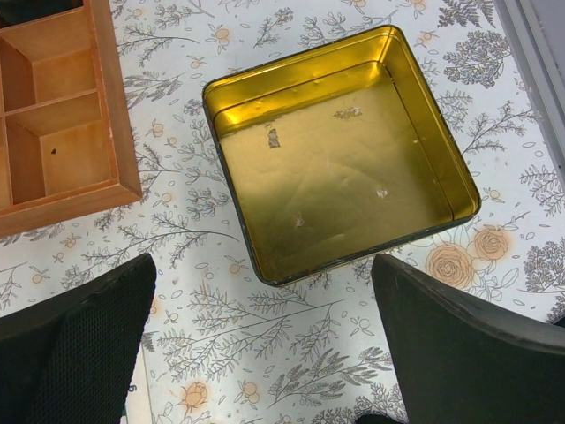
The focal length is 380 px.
To center the gripper on the gold-lined square tin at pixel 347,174, go left or right? Use a full sentence.
Answer:
To center on the gold-lined square tin, the arm must translate right.
In this image, how far are the gripper's fingertips from the tray at pixel 17,143? Use a full sentence.
Answer:
From the fingertips, the distance to the tray at pixel 17,143 comes to 28.7 cm.
Teleop check — nudging the hand 20 cm forward, would it still be short of the gold-lined square tin? (yes/no)
Answer:
No
